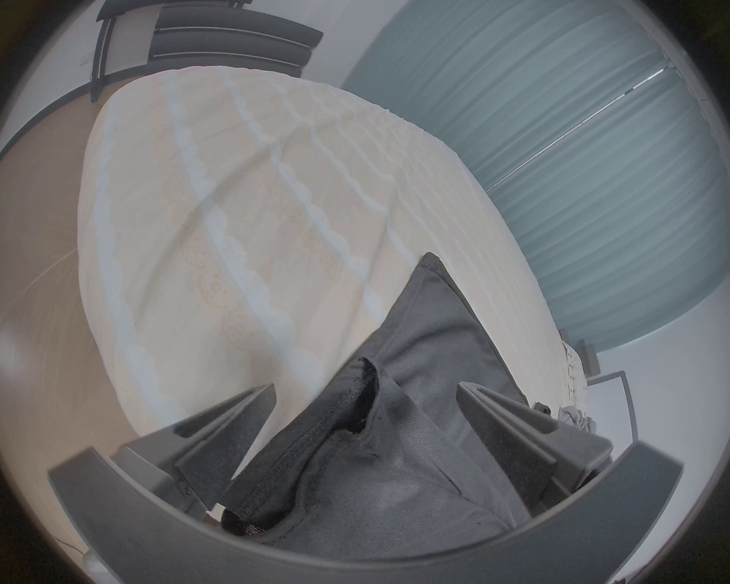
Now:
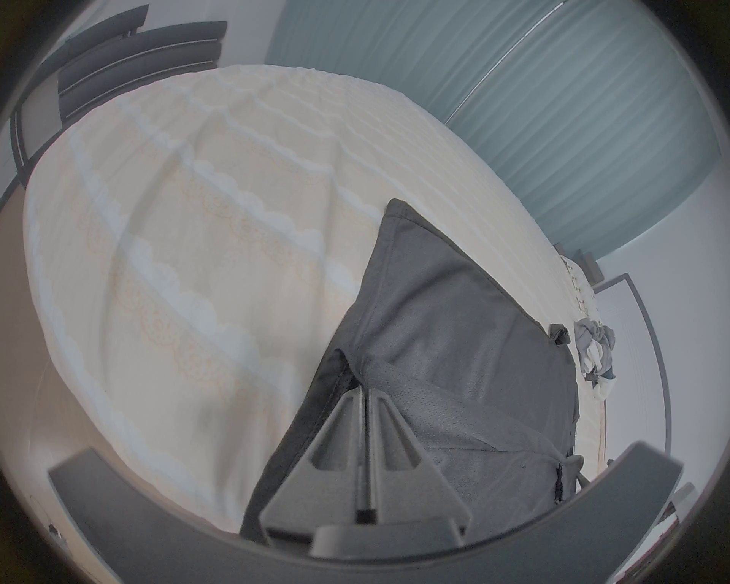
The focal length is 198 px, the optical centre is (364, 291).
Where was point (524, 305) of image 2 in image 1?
[516, 377]
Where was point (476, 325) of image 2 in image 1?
[469, 379]
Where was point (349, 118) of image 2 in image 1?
[408, 168]
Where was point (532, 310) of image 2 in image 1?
[521, 384]
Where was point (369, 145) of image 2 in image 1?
[419, 198]
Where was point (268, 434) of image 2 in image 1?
[279, 413]
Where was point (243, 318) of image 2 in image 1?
[291, 309]
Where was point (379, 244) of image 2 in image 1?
[409, 287]
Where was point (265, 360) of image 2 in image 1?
[298, 350]
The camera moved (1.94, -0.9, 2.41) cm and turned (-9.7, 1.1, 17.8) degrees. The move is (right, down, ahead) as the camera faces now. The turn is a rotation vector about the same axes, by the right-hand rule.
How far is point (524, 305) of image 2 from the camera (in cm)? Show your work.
Same point in image 1: (516, 377)
Lens distortion: too large to triangulate
Estimated depth ≈ 28.7 cm
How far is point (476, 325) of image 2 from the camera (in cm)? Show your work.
Same point in image 1: (469, 379)
Lens distortion: too large to triangulate
Estimated depth ≈ 17.9 cm
